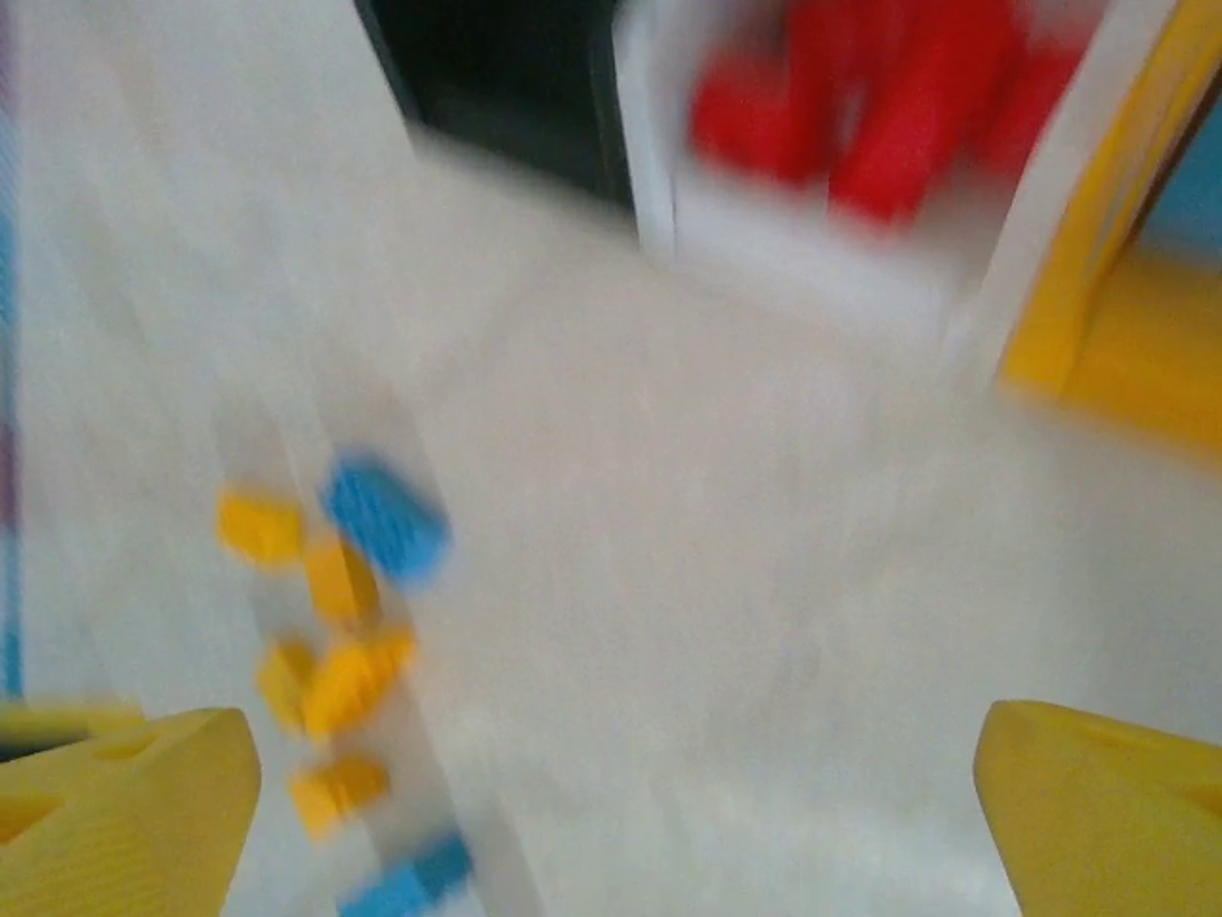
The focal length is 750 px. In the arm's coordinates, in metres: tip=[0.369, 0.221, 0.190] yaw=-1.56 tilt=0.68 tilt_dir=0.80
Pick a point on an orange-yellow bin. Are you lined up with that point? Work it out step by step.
Orange-yellow bin: pixel (1127, 287)
Where the gripper would land, going straight down: (884, 562)
Gap right in the picture ≈ 0.066 m
Gap up in the picture ≈ 0.076 m
Picture right, in the arm's axes = (cos(yaw), sin(yaw)) = (cos(-1.56), sin(-1.56)) = (0.011, -1.000)
Picture up, in the arm's axes = (-sin(yaw), cos(yaw)) = (1.000, 0.011)
Move = gap right * picture right + gap up * picture up = 0.066 * (0.011, -1.000) + 0.076 * (1.000, 0.011) = (0.077, -0.065) m
Goal = tip + move = (0.369, 0.221) + (0.077, -0.065) = (0.446, 0.156) m
Distance to move = sqrt(0.077^2 + (-0.065)^2) = 0.101 m
Lined up (within 0.02 m)? 0.101 >= 0.02, so no
